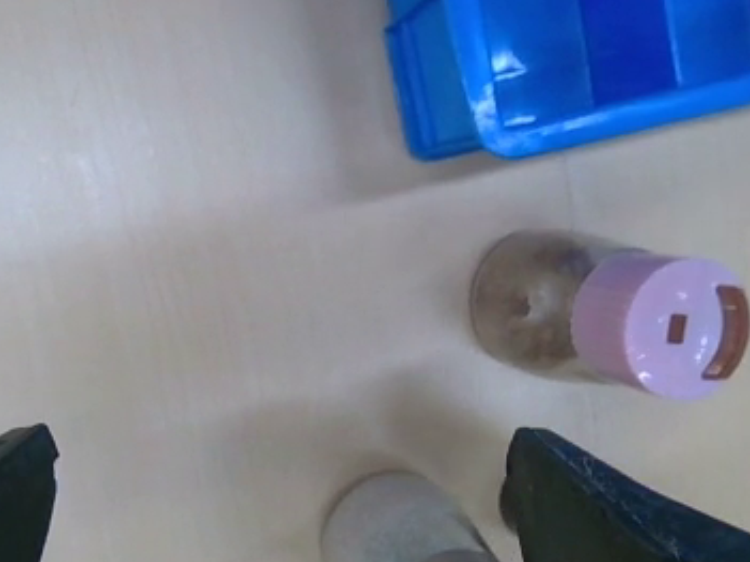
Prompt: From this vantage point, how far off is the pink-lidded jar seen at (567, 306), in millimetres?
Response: It's roughly 295 mm from the lens.

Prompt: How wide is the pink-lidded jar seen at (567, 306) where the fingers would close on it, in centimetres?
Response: About 4.6 cm across.

